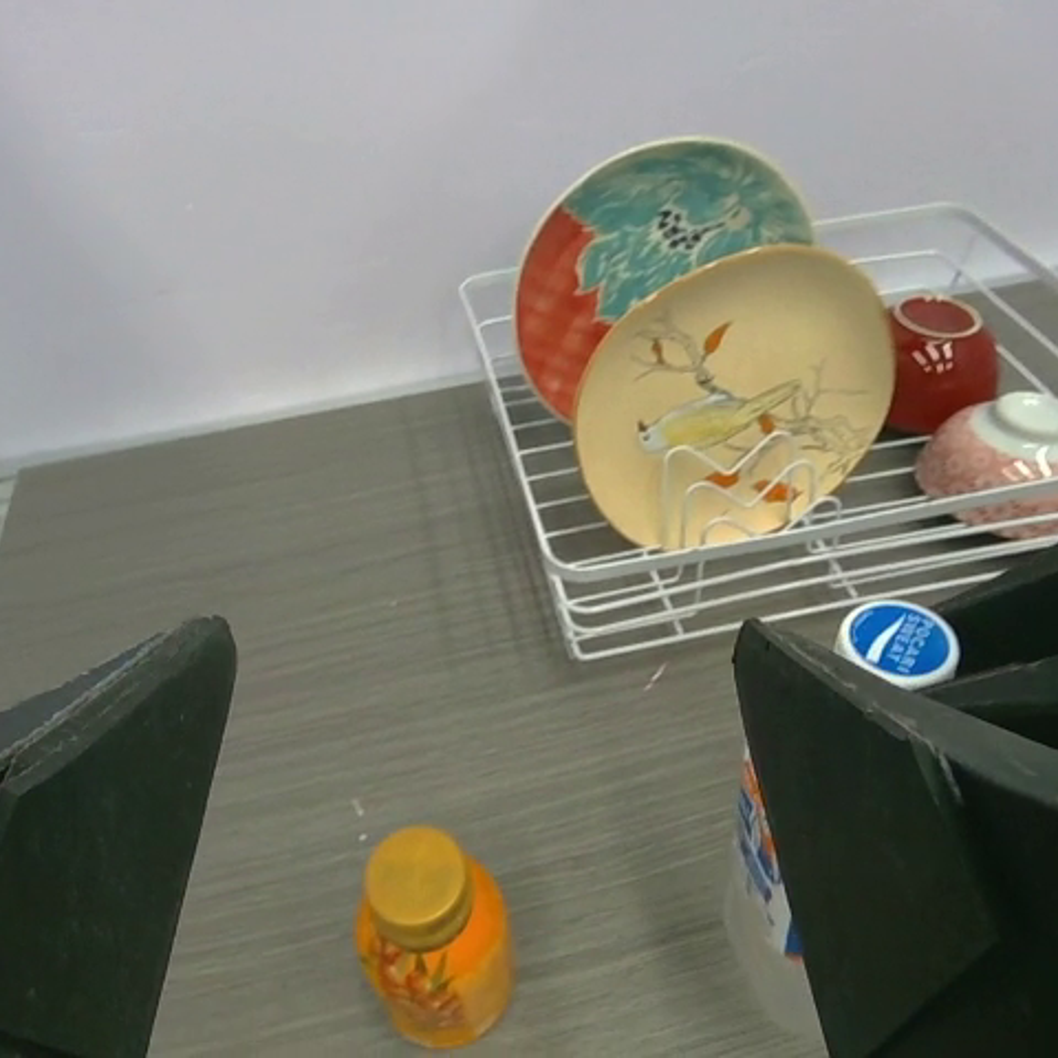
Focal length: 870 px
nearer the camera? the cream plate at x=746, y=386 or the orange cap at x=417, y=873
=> the orange cap
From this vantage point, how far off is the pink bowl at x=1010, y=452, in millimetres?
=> approx. 526 millimetres
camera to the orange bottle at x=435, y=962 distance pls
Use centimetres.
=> approx. 32.5 centimetres
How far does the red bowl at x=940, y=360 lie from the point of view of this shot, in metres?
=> approx. 0.600 metres
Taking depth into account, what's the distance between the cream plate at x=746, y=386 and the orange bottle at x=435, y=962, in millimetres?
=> approx. 356 millimetres
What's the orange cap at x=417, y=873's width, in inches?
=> approx. 1.5 inches
